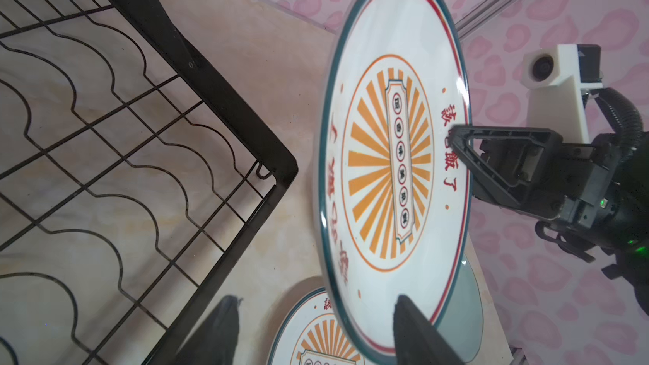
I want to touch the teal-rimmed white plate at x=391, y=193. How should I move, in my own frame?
right: 4.8 cm, up: 0.2 cm and forward: 6.9 cm
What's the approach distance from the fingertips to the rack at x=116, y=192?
12.7 cm
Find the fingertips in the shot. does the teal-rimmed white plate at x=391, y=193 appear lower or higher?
higher
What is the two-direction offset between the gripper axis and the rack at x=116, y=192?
left: 16.6 cm and down: 3.3 cm
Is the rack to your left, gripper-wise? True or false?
true
